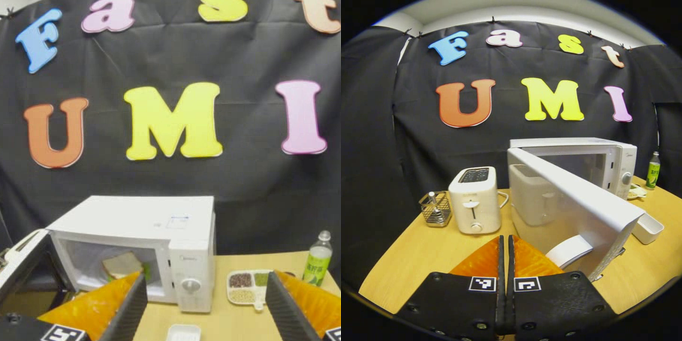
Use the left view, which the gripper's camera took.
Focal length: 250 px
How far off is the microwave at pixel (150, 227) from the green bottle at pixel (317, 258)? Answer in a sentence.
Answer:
I get 42.5 cm.
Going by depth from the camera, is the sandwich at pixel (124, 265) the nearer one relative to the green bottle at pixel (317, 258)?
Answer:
No.
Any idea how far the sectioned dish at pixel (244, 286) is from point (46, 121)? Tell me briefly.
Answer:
Best guess: 101.9 cm.
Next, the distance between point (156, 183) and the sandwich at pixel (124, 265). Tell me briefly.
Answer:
~38.1 cm
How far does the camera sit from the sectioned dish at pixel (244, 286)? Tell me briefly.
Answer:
Close to 58.6 cm.
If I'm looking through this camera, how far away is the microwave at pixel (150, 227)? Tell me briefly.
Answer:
Estimated at 53.9 cm.
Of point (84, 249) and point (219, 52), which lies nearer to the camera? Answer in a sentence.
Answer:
It's point (84, 249).
